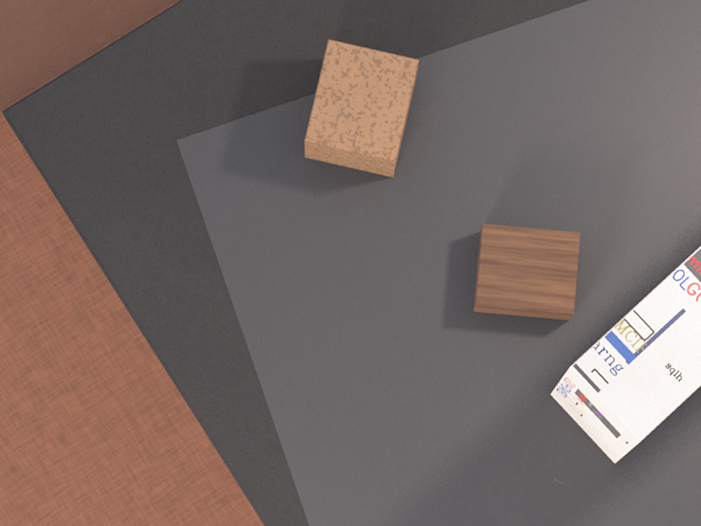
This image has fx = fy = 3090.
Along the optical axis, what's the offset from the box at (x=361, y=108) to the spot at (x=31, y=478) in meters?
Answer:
approximately 0.95 m
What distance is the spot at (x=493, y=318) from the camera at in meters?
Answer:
approximately 1.99 m
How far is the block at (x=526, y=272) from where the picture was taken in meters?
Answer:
approximately 1.97 m
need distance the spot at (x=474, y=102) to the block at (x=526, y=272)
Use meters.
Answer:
approximately 0.12 m
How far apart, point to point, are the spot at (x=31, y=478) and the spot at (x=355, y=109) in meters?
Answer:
approximately 1.04 m
